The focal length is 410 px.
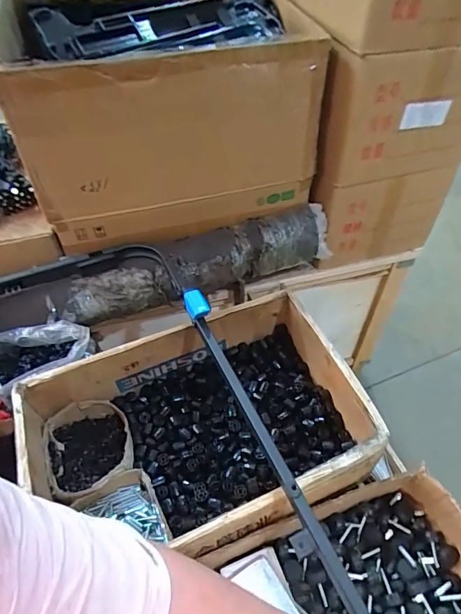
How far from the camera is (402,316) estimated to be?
6.032ft

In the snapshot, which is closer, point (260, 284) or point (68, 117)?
point (68, 117)

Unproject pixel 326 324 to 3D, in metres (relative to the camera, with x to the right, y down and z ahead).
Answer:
(0.335, 0.062, 1.399)

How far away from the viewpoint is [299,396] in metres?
0.774

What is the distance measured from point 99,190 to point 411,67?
2.035 feet

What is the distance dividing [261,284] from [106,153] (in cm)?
50.3

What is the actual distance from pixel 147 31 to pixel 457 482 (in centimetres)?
184.7

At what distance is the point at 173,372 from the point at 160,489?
226 millimetres

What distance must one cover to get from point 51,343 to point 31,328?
45mm

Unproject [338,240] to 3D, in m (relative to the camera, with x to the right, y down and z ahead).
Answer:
(0.278, -0.168, 1.045)

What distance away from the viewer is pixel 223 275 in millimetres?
878

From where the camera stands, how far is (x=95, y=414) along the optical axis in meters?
0.787

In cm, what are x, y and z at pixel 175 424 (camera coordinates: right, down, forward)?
(-10.1, 22.0, 76.3)

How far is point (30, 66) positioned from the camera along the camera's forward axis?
0.686 meters

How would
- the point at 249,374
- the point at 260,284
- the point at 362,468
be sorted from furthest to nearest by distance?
the point at 260,284, the point at 249,374, the point at 362,468

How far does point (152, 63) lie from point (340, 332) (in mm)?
1028

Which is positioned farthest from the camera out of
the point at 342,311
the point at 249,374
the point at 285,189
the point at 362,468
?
the point at 342,311

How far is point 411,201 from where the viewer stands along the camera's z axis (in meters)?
0.993

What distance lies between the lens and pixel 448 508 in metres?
0.583

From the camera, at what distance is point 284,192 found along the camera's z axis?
3.014 feet

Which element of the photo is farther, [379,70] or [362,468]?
[379,70]

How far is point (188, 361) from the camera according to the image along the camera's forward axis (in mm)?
835
